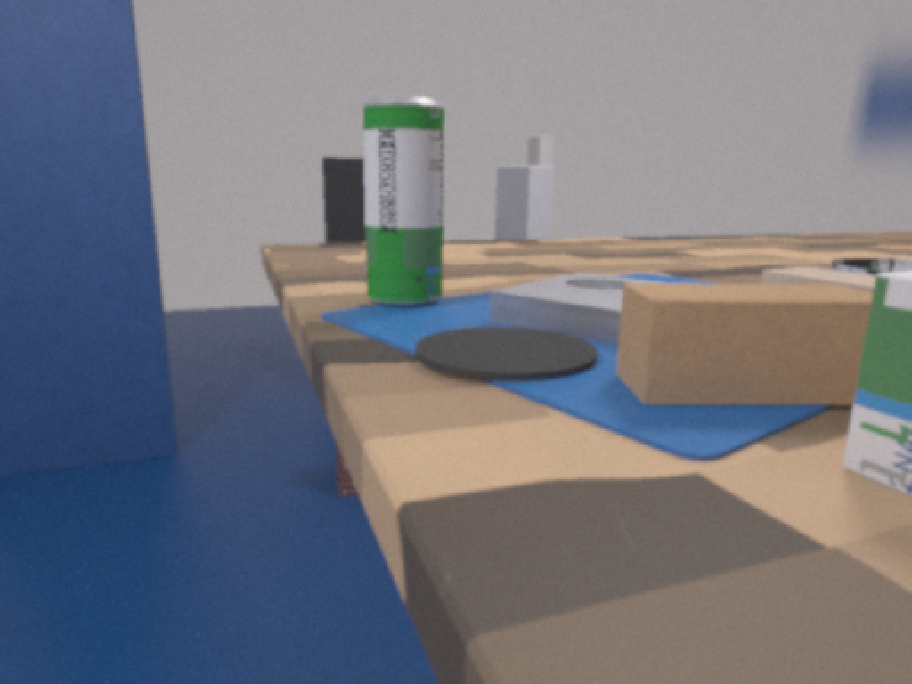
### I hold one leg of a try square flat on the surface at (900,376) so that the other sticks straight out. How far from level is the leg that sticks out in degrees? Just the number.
0

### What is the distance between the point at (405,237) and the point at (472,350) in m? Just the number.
0.13

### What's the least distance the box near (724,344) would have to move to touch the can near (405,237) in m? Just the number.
0.18

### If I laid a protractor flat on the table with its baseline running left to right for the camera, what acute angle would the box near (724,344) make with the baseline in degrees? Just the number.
2

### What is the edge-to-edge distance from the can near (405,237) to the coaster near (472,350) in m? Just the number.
0.08

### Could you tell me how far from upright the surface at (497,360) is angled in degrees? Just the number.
90

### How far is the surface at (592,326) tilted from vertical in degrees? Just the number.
0

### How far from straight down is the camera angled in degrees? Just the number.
76

